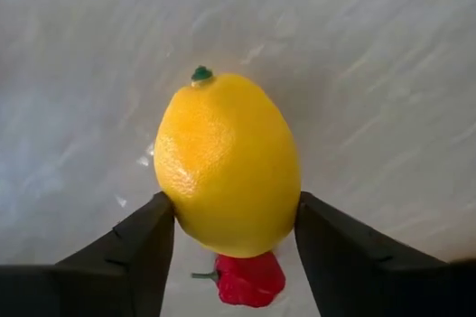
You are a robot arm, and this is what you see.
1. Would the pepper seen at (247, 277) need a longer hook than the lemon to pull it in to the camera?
Yes
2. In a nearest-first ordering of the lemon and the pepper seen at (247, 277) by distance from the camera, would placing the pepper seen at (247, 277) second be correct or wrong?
Correct
